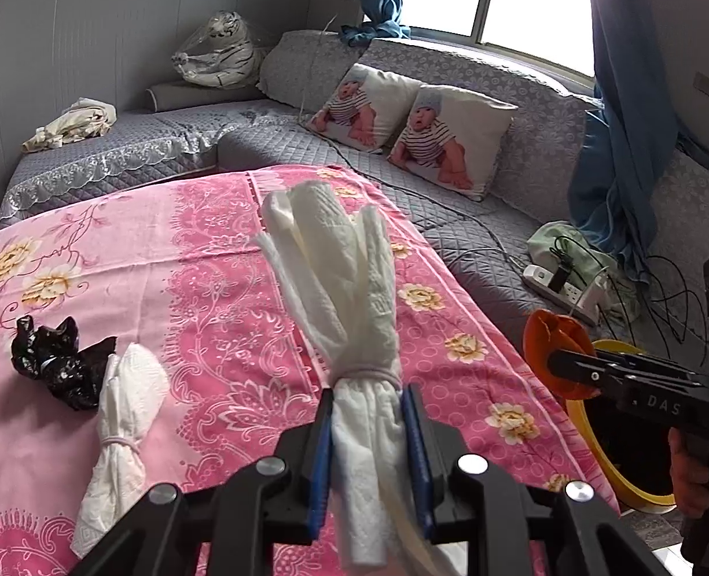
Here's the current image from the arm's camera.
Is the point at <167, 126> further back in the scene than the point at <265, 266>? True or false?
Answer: True.
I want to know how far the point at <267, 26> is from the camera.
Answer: Approx. 191.1 cm.
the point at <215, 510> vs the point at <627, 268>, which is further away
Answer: The point at <627, 268>.
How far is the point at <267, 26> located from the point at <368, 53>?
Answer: Approx. 102.5 cm.
